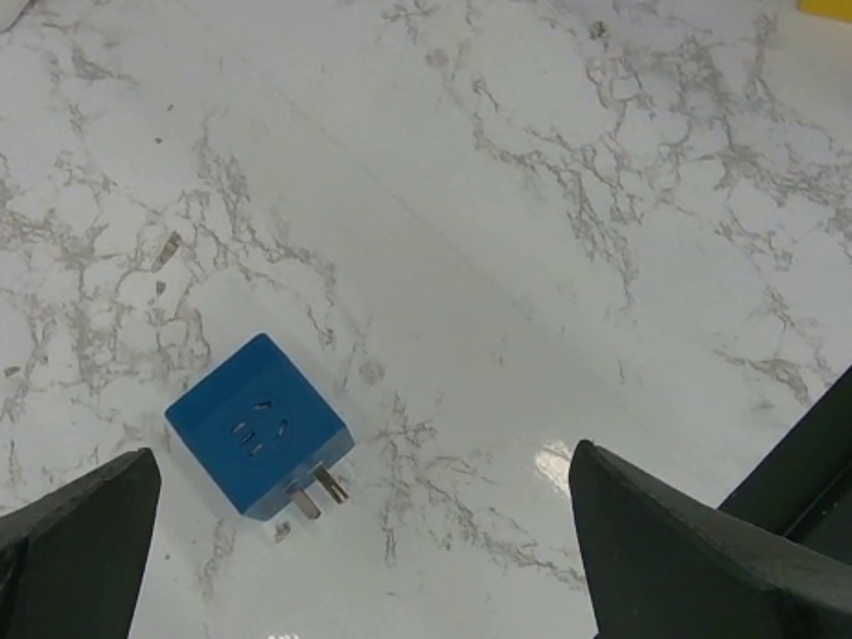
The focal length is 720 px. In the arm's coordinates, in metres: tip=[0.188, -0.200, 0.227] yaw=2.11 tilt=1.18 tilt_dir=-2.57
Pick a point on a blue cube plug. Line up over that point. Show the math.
Blue cube plug: pixel (258, 429)
Where the gripper would land: (397, 543)
Offset right in the image ~ -0.058 m
Offset up in the image ~ 0.044 m
Image right, in the arm's axes = (cos(yaw), sin(yaw)) = (cos(2.11), sin(2.11)) = (-0.513, 0.858)
Image up, in the arm's axes = (-sin(yaw), cos(yaw)) = (-0.858, -0.513)
Move = offset right * image right + offset up * image up = -0.058 * (-0.513, 0.858) + 0.044 * (-0.858, -0.513) = (-0.008, -0.072) m
Goal = tip + move = (0.188, -0.200) + (-0.008, -0.072) = (0.180, -0.272) m
Distance to move = sqrt((-0.008)**2 + (-0.072)**2) = 0.072 m
Lined up to begin with (within 0.02 m)? 0.072 >= 0.02, so no
